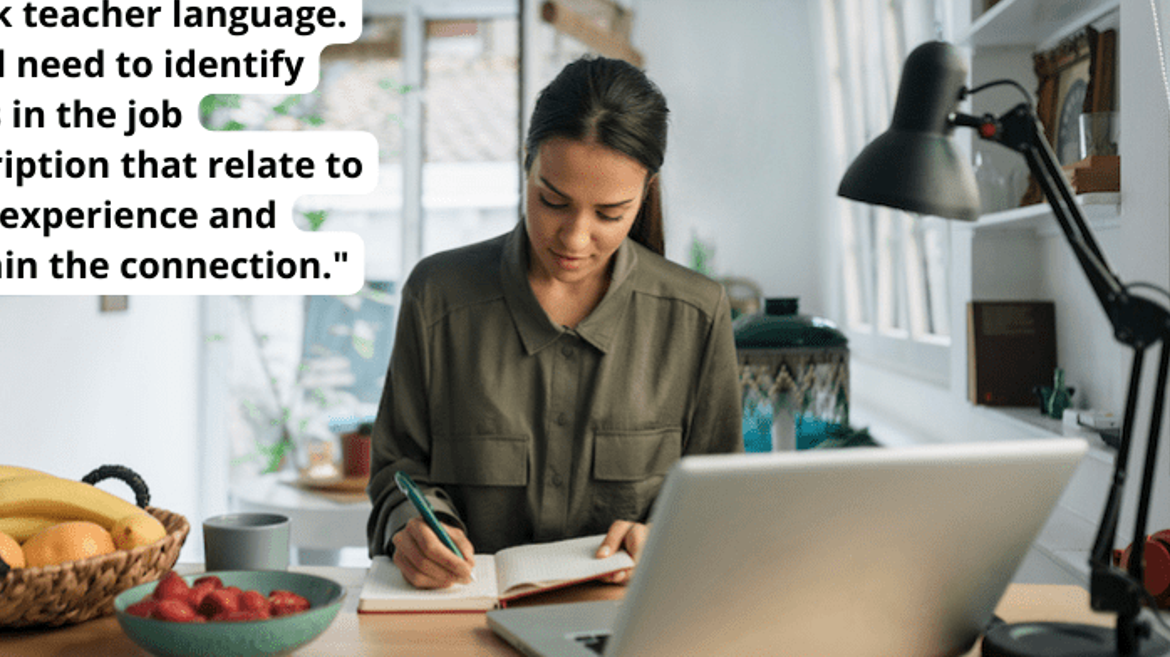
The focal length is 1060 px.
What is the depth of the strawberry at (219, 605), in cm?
85.5
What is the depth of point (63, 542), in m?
0.96
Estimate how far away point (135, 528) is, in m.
1.01
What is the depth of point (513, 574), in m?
1.09
